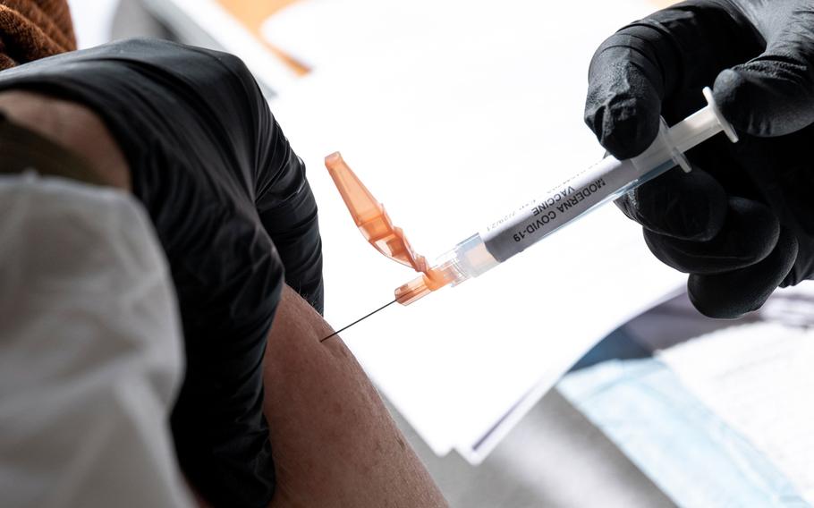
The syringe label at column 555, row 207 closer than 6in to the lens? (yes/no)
no
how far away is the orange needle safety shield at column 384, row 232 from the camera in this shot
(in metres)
0.319m
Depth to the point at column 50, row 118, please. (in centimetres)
24.2cm
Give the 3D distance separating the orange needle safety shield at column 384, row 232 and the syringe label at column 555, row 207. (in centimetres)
4.9cm
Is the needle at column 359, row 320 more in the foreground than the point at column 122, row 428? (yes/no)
no
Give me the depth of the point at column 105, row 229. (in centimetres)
21.1cm
